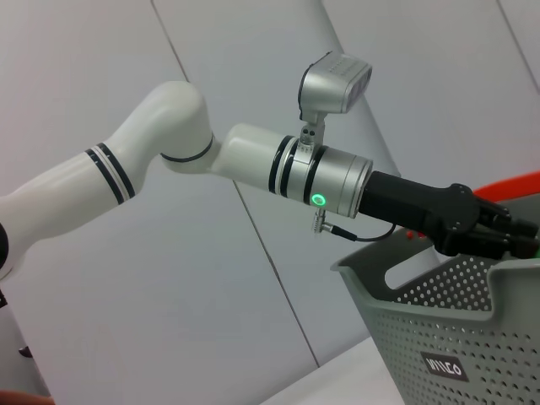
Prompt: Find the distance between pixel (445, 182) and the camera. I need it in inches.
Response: 33 in.

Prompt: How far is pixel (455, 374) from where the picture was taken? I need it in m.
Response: 0.42 m.

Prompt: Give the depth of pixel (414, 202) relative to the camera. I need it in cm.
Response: 47 cm.

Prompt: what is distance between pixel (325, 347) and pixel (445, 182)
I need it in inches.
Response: 14 in.

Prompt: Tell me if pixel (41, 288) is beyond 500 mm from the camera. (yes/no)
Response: Yes.

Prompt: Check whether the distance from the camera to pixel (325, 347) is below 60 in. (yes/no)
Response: Yes.

